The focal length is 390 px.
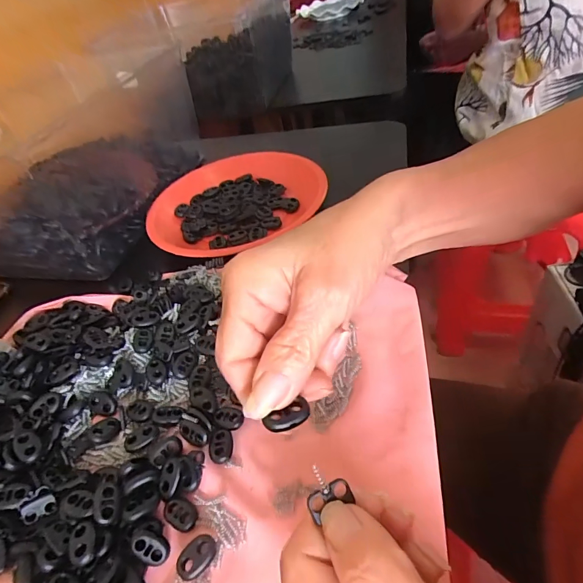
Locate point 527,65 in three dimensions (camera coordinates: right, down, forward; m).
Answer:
(0.384, -0.369, 0.634)

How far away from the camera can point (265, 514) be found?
0.703 ft

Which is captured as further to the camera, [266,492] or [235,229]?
[235,229]

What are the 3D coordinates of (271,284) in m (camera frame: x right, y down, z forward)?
(-0.009, -0.003, 0.179)

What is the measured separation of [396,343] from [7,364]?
0.929 ft

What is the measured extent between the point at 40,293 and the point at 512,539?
21.18 inches

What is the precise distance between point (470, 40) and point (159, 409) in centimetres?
84.6

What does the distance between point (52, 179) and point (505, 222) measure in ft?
1.458

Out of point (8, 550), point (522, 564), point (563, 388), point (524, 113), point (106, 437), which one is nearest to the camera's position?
point (8, 550)

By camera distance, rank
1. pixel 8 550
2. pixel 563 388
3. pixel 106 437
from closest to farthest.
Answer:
pixel 8 550
pixel 106 437
pixel 563 388

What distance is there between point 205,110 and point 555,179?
1.783 feet

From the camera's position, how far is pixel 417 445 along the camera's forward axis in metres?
0.225

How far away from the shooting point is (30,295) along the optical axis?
41.0cm

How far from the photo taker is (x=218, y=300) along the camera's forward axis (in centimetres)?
33.1

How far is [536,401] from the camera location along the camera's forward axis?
42.0cm

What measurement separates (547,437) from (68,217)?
0.521 m

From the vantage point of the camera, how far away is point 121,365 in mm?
283

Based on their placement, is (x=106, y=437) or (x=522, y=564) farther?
(x=522, y=564)

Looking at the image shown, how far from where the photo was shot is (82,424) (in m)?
0.270

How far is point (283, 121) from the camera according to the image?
2.207 ft

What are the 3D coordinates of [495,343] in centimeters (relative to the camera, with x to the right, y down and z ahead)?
(55.5, 14.2, 106.1)

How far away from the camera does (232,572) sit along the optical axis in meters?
0.201

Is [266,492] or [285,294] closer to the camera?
[285,294]
